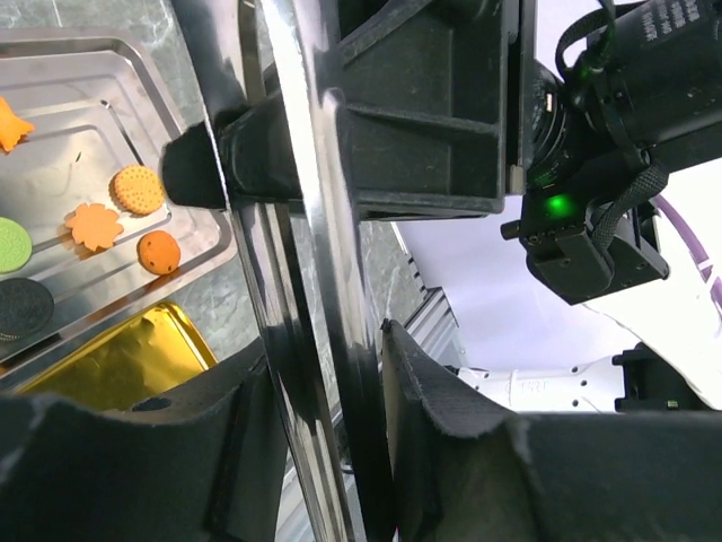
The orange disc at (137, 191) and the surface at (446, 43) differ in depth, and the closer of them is the surface at (446, 43).
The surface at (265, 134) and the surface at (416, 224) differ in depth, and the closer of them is the surface at (265, 134).
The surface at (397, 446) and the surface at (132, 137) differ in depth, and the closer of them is the surface at (397, 446).
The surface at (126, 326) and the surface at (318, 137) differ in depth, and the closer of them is the surface at (318, 137).
